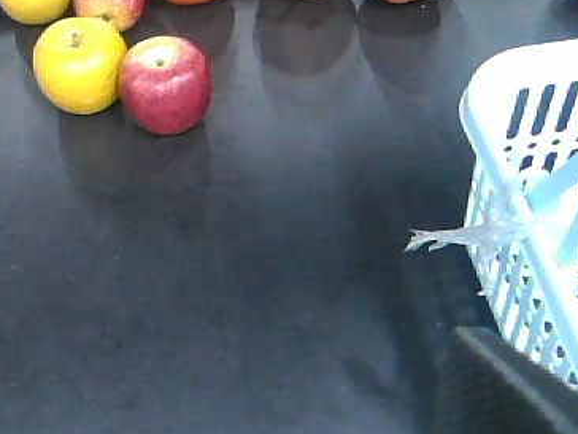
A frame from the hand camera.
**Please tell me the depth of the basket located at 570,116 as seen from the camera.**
approximately 539 mm

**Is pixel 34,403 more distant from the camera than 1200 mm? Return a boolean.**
false

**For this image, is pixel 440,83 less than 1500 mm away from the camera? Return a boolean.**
true

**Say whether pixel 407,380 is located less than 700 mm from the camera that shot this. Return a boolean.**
true

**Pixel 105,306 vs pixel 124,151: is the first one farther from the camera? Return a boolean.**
false

